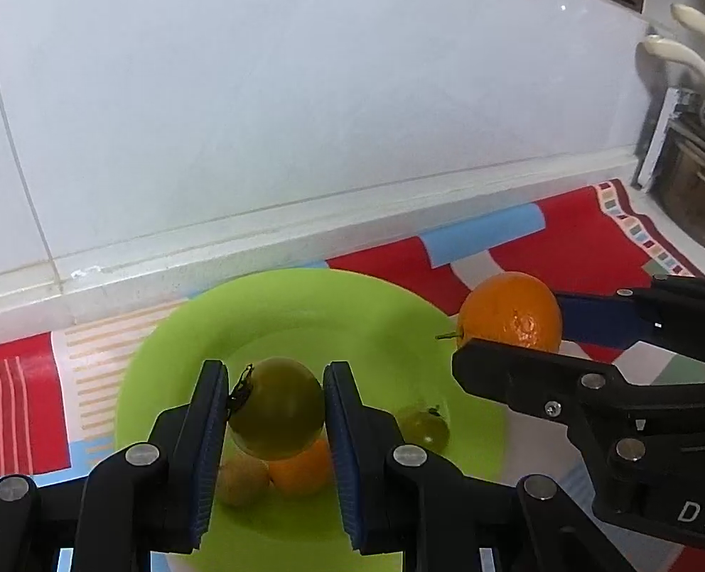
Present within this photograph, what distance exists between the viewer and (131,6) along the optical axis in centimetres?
16.4

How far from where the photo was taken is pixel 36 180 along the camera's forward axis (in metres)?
0.193

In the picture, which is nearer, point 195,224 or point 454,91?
point 195,224

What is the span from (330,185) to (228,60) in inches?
4.74

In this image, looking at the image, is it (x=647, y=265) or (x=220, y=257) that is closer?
(x=220, y=257)

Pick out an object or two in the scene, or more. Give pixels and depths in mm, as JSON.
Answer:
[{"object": "small orange fruit", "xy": [302, 467], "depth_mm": 192}, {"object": "yellowish fruit", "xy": [241, 481], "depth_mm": 186}, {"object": "small green fruit", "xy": [423, 424], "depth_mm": 218}, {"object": "lime-green plate", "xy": [337, 307], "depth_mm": 293}]

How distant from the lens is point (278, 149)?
267mm

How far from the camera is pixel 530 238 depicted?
0.399 meters

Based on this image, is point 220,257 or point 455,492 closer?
point 455,492

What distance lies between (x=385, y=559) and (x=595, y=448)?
13.3 cm

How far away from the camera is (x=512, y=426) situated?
254mm

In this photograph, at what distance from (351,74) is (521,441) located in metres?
0.253

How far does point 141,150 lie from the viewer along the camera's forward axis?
21.9cm

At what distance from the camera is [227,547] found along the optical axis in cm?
16.9

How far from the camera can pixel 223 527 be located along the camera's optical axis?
17.8cm

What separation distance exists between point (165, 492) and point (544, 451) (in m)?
0.241

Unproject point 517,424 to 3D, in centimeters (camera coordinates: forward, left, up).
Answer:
(25.5, -10.8, -8.8)

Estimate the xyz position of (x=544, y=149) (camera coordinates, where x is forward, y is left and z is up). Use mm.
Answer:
(411, -205, 137)
